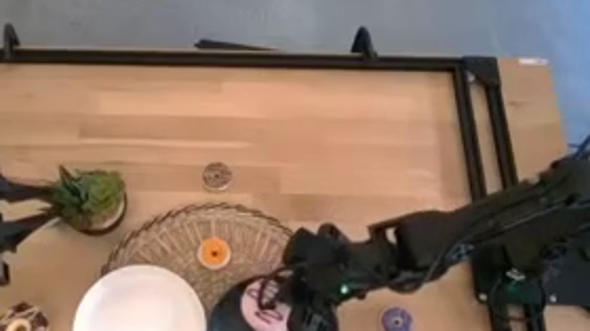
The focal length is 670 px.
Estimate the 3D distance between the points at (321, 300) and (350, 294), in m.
0.04
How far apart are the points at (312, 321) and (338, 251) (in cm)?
12.9
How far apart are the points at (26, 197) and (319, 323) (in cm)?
42.1
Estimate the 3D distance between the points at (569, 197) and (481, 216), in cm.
9.3
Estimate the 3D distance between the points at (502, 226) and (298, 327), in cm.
27.9
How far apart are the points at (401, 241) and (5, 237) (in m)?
0.49
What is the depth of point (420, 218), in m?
0.79
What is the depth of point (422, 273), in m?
0.79
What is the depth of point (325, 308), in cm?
90.9
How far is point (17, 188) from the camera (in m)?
0.88
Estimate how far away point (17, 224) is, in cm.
86.1
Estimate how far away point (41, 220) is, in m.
0.87
